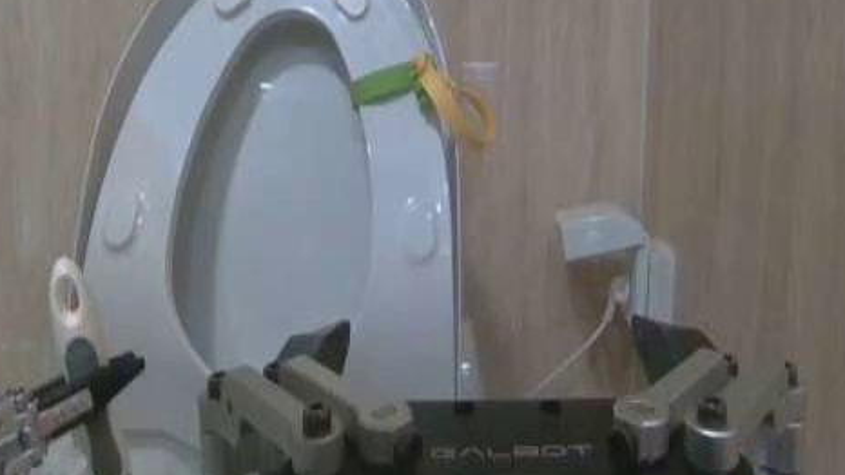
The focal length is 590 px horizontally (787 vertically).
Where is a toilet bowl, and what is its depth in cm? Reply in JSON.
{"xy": [258, 211], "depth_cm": 64.6}
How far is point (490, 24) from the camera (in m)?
0.91
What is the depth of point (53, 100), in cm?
88.8
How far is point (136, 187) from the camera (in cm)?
58.8
